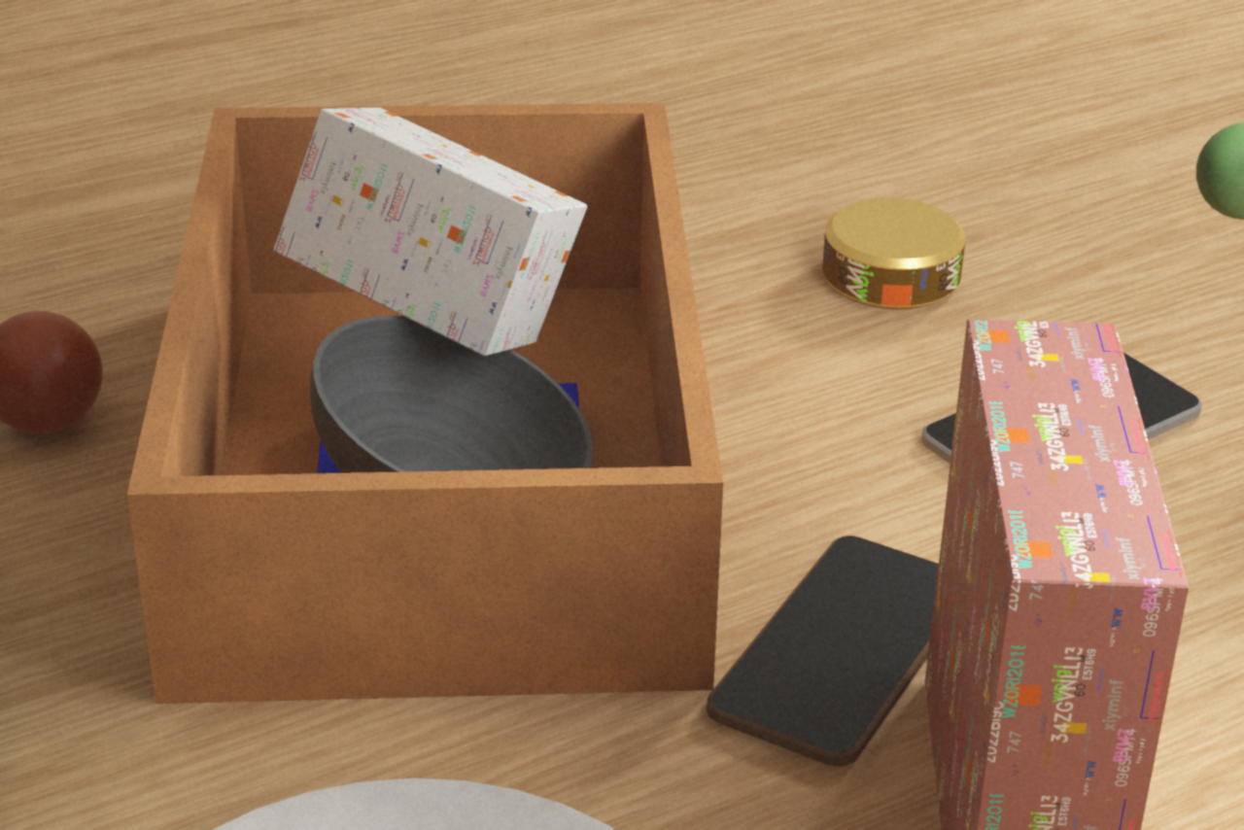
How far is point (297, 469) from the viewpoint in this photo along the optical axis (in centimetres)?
118.2

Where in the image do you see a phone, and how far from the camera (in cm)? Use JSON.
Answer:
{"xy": [834, 653], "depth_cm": 105.3}

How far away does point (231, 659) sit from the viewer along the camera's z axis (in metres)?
1.017

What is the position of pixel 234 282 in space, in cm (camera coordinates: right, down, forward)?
(-21.9, -7.5, 125.1)

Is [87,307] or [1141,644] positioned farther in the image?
[87,307]

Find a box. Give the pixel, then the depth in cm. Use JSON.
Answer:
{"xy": [429, 228], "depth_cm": 111.8}

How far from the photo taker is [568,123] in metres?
1.281

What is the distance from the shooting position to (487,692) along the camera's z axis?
40.79 inches

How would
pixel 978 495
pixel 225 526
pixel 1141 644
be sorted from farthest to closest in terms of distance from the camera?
pixel 225 526 > pixel 978 495 > pixel 1141 644

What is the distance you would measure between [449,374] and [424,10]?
2.008ft

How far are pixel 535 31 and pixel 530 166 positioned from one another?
39.4 cm

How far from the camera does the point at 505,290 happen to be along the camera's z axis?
3.632ft

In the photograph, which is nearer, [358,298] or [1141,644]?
[1141,644]

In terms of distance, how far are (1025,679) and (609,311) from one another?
555 mm

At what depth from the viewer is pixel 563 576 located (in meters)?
1.000

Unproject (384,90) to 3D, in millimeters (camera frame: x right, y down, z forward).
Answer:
(-169, -230, 1574)

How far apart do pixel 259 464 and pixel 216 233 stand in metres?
0.125

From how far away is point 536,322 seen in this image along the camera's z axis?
3.812 ft

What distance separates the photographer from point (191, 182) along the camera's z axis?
1456 mm
